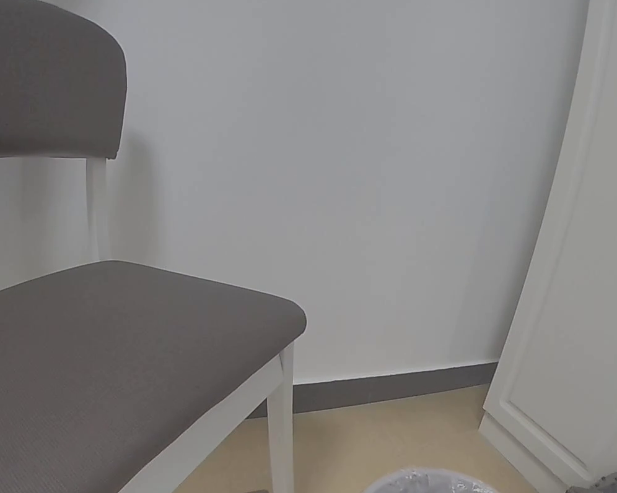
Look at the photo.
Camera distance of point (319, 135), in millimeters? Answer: 664 mm
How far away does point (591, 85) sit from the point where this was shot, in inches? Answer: 18.9 in
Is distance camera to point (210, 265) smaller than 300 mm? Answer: no
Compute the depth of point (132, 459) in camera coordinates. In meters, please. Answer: 0.164 m
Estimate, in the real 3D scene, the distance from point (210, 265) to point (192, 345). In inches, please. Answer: 16.5 in
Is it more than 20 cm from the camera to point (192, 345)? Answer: yes
